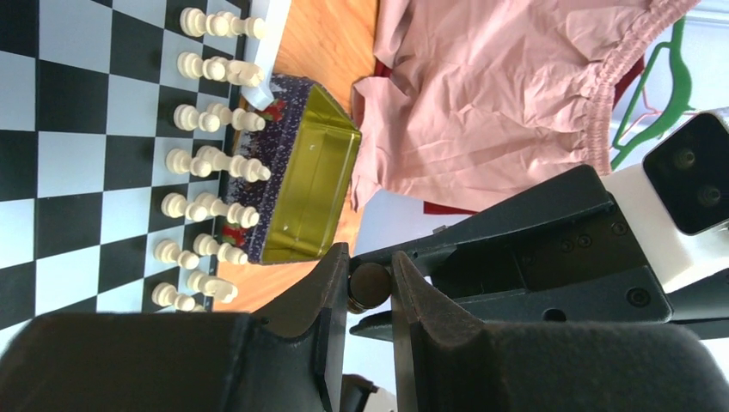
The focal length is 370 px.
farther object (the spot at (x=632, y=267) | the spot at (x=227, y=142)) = The spot at (x=227, y=142)
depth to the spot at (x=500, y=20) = 54 cm
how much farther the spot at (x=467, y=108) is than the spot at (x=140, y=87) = 38 cm
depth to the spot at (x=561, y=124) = 56 cm
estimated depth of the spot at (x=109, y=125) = 20 cm
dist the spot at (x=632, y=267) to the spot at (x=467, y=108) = 47 cm
